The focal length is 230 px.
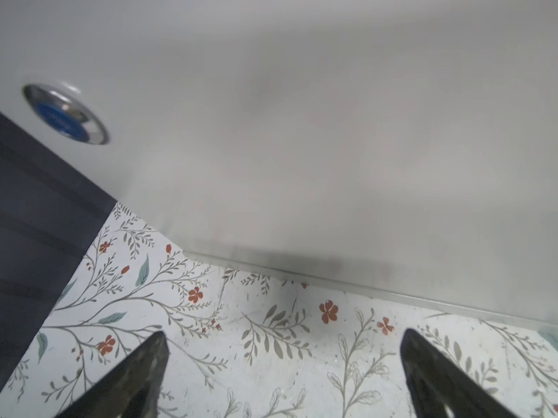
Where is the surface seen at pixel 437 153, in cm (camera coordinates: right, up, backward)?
(4.4, 1.4, -6.5)

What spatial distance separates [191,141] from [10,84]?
68mm

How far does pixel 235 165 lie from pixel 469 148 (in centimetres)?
7.5

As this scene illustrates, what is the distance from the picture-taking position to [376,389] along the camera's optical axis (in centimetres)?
17.1

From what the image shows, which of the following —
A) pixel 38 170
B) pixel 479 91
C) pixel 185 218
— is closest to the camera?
pixel 479 91

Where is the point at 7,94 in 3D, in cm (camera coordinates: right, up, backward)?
(-10.5, 4.1, -9.3)

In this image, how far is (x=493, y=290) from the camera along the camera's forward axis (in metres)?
0.133

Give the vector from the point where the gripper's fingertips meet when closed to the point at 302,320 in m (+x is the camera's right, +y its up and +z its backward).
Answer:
(0.020, -0.040, -0.109)

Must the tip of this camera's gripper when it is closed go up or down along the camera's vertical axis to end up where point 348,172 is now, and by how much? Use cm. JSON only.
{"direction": "up", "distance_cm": 6.2}

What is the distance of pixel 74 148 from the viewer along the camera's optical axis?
115mm

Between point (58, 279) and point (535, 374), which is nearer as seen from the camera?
point (535, 374)

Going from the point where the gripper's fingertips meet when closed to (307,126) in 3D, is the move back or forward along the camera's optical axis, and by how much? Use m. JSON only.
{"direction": "back", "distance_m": 0.026}

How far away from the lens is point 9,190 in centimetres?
25.9

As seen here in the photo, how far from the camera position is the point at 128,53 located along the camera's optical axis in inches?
2.50

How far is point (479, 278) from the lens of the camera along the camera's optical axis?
0.408ft

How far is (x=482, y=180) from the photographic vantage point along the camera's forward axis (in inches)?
2.69

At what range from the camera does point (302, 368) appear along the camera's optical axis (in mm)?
186

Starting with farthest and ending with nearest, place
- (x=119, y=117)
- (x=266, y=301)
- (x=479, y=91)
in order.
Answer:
1. (x=266, y=301)
2. (x=119, y=117)
3. (x=479, y=91)

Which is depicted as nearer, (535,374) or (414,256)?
(414,256)

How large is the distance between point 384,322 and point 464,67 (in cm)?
19.0

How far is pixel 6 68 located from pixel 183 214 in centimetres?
9.1

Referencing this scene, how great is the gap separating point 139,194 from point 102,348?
17.4 centimetres

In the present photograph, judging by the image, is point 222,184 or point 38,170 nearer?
point 222,184

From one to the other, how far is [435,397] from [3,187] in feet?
1.295

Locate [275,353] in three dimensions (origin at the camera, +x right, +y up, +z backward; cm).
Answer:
(-0.3, -11.2, -19.5)

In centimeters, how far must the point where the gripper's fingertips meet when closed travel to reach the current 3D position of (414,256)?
8.0

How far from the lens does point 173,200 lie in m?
0.137
